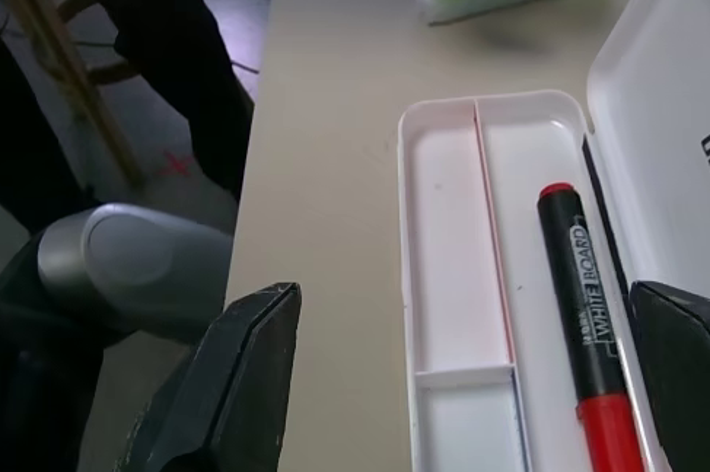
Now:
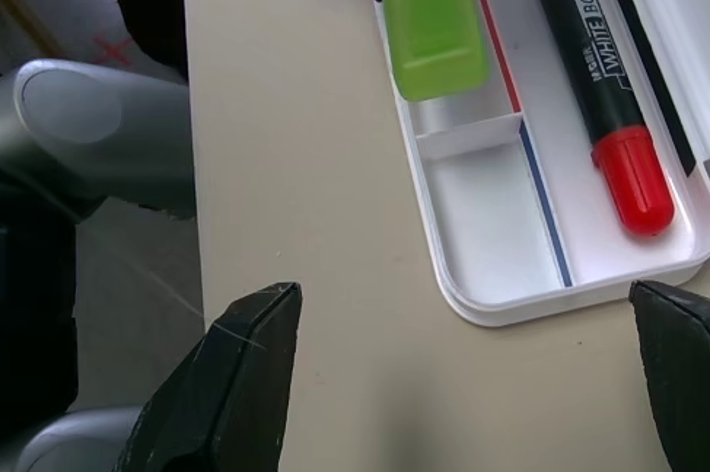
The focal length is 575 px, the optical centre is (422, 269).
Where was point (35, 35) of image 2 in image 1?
[112, 143]
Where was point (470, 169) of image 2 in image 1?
[464, 406]
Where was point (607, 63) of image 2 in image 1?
[598, 329]
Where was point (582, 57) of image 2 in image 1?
[577, 320]
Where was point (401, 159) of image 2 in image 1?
[405, 383]
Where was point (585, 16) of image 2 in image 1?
[584, 282]
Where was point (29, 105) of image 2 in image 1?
[93, 245]
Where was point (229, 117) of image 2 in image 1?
hidden
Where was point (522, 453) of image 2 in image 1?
out of view
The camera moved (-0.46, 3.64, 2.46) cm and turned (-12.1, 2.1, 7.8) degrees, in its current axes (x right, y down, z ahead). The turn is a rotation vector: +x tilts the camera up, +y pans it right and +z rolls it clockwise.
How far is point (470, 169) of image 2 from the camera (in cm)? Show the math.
In image 1: (464, 406)
Lens distortion: small
Without the rotation = (464, 406) rotated by (12.1, -2.1, -7.8) degrees = (452, 277)
Shift in y = 277 - 169 = 108 px
Pixels from centre = 277 - 269 = 8 px
Depth = (focal length * move down - pixels from centre * move ahead) / shift = (575 * 3.64 - 8 * 2.46) / 108 = (2093 - 19.68) / 108 = 2073.32 / 108 = 19.2 cm
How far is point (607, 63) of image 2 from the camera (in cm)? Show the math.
In image 1: (598, 329)
Lens distortion: small
Without the rotation = (598, 329) rotated by (12.1, -2.1, -7.8) degrees = (574, 185)
Shift in y = 185 - 63 = 122 px
Pixels from centre = 185 - 269 = -84 px
Depth = (focal length * move down - pixels from centre * move ahead) / shift = (575 * 3.64 - (-84) * 2.46) / 122 = (2093 - (-206.64)) / 122 = 2299.64 / 122 = 18.8 cm
